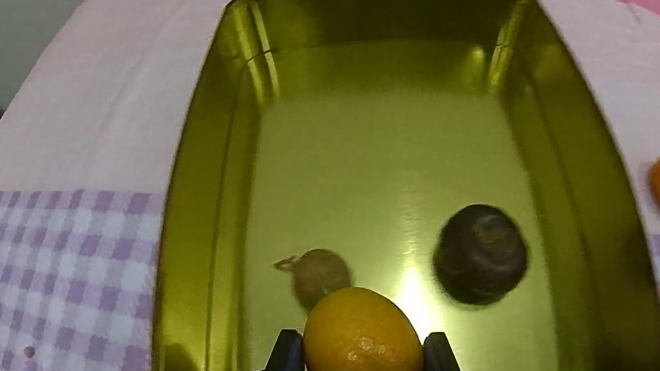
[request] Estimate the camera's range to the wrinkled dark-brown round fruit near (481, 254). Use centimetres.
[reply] 14.4
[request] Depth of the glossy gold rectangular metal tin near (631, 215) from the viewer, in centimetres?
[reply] 12.4
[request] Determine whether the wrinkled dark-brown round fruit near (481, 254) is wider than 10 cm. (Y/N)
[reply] N
